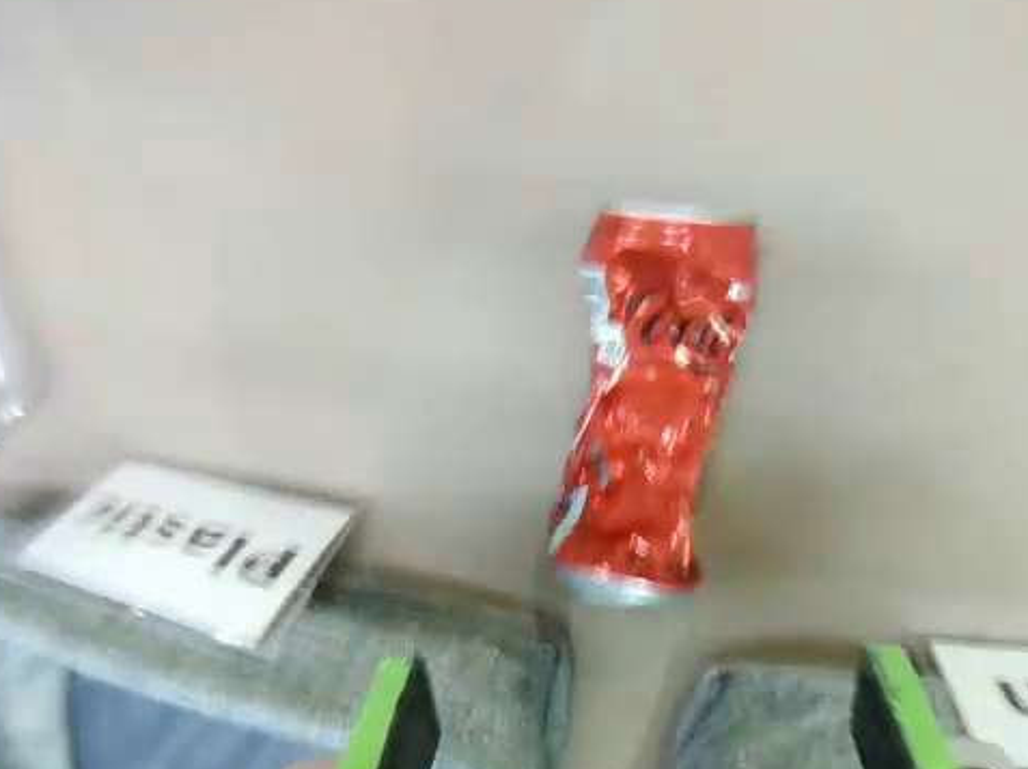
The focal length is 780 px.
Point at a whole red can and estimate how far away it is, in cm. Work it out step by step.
Location: (664, 268)
Endpoints: (630, 602), (676, 208)
Size in pixels = √((676 − 630)² + (602 − 208)²) = 397 px
Physical size ≈ 12.1 cm
Depth = focal length × physical size / size in pixels = 780 × 12.1 / 397 = 23.8 cm
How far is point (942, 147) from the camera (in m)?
0.254
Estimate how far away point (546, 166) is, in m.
0.263
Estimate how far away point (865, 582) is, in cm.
28.0
